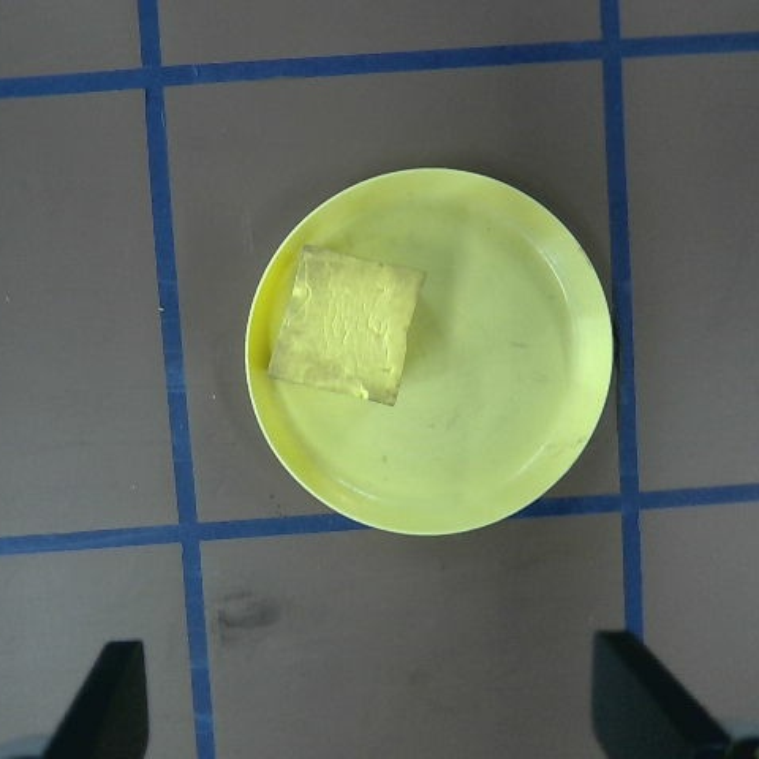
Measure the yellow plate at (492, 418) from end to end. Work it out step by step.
Physical size ≈ 18.6 cm
Endpoints: (245, 351), (611, 351)
Size in pixels = 611 − 245 = 366 px
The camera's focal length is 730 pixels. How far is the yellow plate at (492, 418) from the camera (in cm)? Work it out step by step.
Depth = focal length × physical size / size in pixels = 730 × 18.6 / 366 = 37.1 cm
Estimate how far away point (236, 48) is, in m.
0.37
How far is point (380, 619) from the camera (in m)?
0.40
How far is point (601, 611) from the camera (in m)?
0.40
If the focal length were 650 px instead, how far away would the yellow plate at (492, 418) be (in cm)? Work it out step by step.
Depth = focal length × physical size / size in pixels = 650 × 18.6 / 366 = 33.0 cm
